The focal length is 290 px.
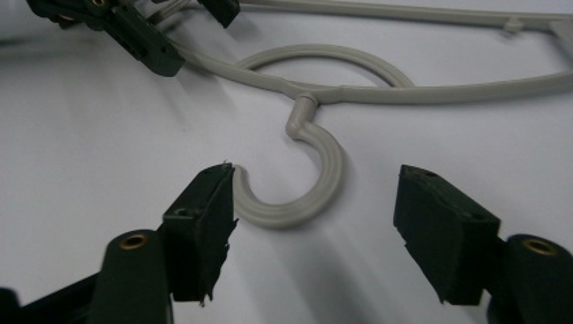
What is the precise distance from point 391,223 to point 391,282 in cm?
2.7

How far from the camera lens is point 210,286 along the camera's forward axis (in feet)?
0.235

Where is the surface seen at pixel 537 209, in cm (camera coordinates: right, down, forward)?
(11.6, 2.2, 13.5)

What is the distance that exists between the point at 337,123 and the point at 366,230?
68 mm

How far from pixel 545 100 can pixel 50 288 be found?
283 mm

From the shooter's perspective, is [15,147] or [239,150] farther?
[15,147]

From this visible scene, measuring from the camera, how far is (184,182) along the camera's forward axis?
0.167 meters

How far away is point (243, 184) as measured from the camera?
0.159 metres

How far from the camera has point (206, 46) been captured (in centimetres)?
23.7

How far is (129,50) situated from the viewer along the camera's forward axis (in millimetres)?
172

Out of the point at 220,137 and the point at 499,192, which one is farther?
the point at 220,137

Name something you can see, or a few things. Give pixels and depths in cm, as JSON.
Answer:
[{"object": "hook", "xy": [325, 177], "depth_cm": 15.5}]

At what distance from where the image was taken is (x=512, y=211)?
0.136 meters

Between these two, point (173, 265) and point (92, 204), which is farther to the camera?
point (92, 204)

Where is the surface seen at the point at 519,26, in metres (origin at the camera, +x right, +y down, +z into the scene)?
(0.158, -0.092, 0.198)

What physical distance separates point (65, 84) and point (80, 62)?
0.085 ft

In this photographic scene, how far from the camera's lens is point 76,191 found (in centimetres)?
17.4

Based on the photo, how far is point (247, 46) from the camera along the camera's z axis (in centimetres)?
23.1
